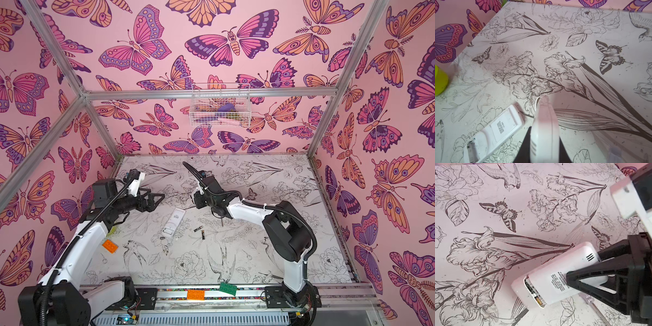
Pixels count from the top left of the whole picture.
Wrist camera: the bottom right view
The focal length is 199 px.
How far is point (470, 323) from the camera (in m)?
0.299
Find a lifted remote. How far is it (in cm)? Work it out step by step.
Pixel: (545, 284)
Endpoints: (549, 260), (569, 296)
Size in pixels = √((569 − 549)² + (296 − 260)²) = 41 px
Real size ≈ 5.4 cm
Depth = focal length × real size ÷ size in pixels = 199 × 5.4 ÷ 41 = 26.2 cm
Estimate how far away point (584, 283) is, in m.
0.253
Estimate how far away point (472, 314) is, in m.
0.307
